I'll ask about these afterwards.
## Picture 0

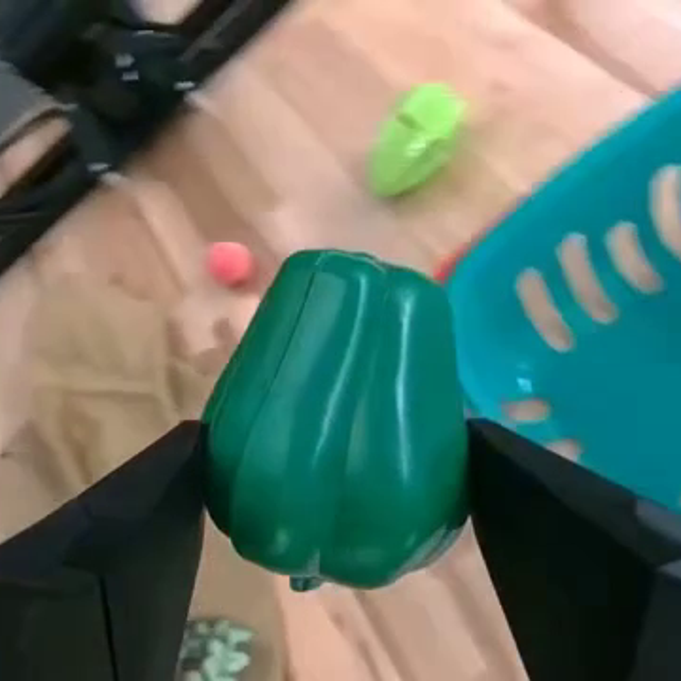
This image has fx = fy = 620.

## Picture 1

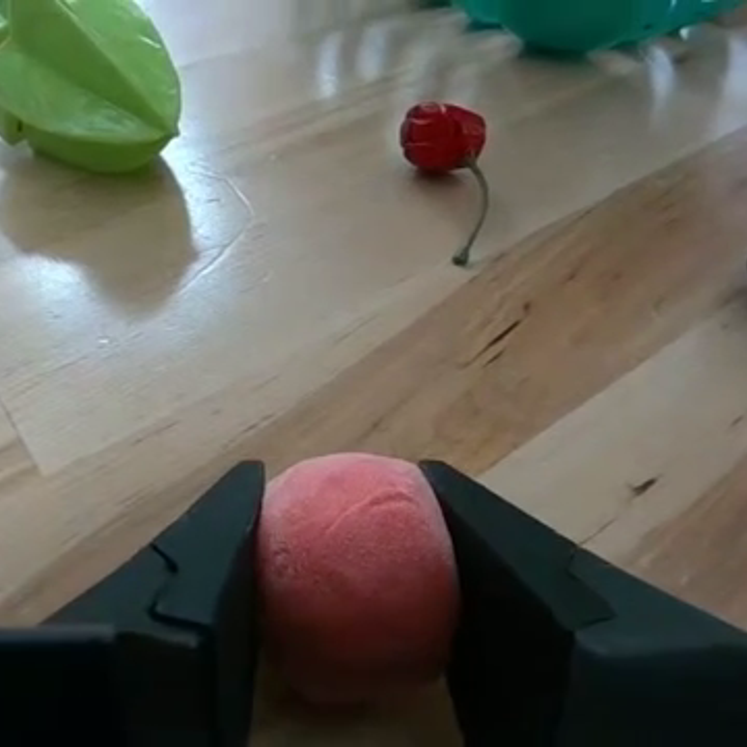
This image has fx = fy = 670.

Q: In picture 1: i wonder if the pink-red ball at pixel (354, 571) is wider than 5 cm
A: no
